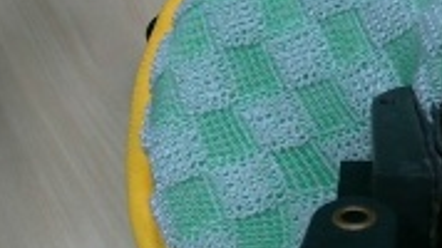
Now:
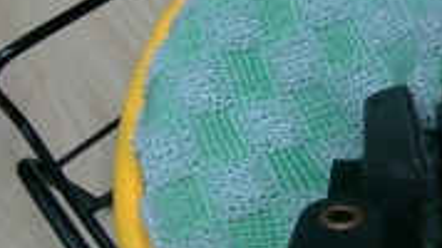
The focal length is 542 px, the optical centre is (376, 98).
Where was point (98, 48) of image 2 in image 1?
hidden
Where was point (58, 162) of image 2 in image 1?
hidden
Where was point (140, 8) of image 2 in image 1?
hidden
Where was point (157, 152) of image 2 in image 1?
moved
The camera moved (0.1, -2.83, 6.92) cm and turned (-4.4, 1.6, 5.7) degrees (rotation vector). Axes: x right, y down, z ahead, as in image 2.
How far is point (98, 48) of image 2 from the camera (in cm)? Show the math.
Same point in image 1: hidden, so can't triangulate
Estimated depth ~ 20.3 cm
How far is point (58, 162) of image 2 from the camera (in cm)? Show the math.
Same point in image 1: hidden, so can't triangulate
Estimated depth ~ 17.9 cm
